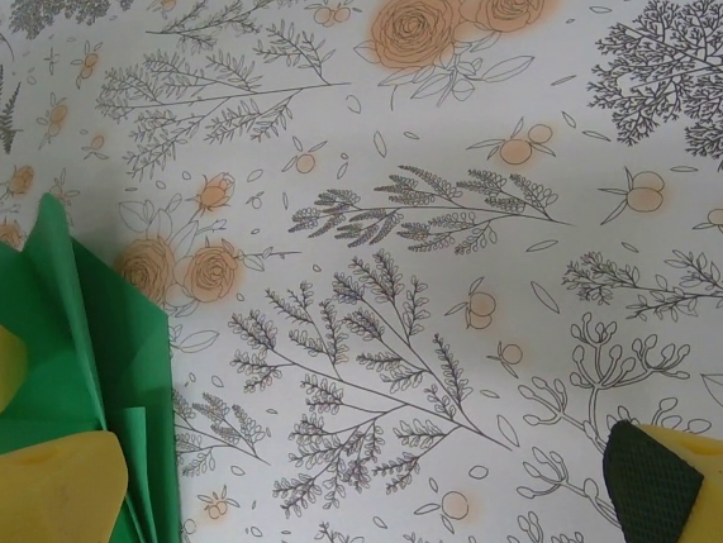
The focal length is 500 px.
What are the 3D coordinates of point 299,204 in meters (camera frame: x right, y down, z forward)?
(-0.027, -0.029, 0.216)

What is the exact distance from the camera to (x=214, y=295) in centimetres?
22.1

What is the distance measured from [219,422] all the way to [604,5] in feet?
0.745

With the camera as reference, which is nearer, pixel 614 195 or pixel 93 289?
pixel 614 195

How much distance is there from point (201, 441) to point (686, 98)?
0.746 ft

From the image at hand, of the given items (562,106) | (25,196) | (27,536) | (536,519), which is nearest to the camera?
(27,536)

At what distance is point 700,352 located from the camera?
154 millimetres

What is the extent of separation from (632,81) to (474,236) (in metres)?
0.081

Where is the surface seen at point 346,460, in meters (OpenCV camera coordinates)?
(-0.006, 0.070, 0.185)

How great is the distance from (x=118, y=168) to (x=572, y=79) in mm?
223

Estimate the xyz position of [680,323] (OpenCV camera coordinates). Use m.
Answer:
(0.102, 0.017, 0.157)

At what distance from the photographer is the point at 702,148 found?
166 mm

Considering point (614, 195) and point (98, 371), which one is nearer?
point (614, 195)

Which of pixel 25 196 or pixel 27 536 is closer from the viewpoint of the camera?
pixel 27 536

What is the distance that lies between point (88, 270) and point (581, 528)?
0.235 m

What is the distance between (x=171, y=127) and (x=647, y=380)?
239mm

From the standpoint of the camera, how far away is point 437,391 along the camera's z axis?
0.179m

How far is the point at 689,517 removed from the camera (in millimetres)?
73

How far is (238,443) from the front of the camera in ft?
0.659

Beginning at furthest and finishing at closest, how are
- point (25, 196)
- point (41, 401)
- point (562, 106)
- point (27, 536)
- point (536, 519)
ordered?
point (25, 196) → point (41, 401) → point (562, 106) → point (536, 519) → point (27, 536)

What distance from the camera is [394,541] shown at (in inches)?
6.79

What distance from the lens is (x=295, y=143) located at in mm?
224

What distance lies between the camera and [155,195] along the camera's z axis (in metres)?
0.246
